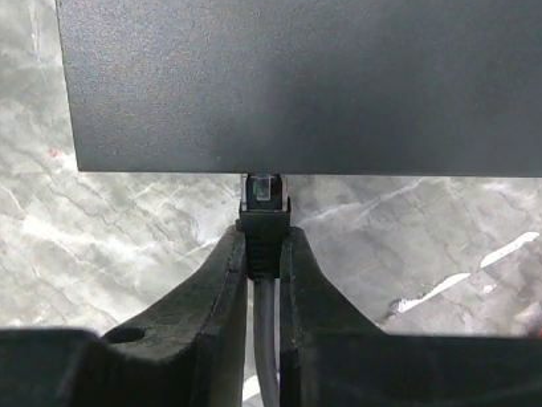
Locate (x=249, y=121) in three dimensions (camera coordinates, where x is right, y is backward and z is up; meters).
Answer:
(-0.005, -0.116, 0.018)

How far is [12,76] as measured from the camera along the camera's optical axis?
0.14 metres

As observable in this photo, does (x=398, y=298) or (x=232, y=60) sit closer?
(x=232, y=60)

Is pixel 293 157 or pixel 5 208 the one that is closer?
pixel 293 157

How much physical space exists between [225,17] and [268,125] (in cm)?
2.5

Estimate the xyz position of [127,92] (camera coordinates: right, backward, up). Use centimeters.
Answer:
(-3.1, -11.3, 2.4)

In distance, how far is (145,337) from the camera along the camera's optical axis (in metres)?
0.07

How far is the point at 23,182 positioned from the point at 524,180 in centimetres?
14.2

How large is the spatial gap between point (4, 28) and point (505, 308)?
16.2 cm

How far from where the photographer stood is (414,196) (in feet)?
0.48

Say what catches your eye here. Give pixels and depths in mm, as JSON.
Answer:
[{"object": "switch", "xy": [380, 32], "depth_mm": 108}, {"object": "black plug", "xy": [264, 202], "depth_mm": 132}]

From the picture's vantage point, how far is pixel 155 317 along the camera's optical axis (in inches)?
3.28

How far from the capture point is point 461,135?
0.12m

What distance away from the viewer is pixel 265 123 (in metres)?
0.12

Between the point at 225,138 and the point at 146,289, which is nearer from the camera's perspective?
the point at 225,138

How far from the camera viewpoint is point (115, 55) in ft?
0.36

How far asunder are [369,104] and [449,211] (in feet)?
0.16

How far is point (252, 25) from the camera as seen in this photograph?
0.353ft
